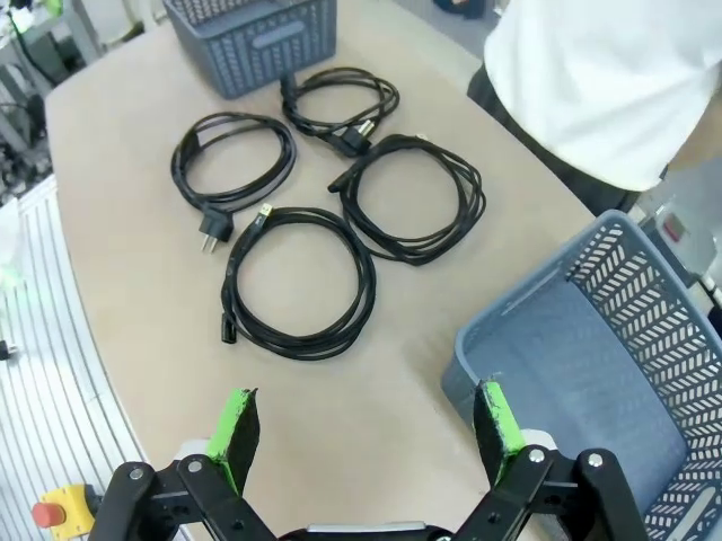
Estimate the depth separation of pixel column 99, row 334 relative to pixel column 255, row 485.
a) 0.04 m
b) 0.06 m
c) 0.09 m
b)
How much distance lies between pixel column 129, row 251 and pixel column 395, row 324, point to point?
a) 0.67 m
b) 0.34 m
b)
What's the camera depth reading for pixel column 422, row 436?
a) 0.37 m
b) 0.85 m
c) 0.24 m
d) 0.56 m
a)
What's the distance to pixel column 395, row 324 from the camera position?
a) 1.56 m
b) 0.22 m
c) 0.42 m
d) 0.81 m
c)
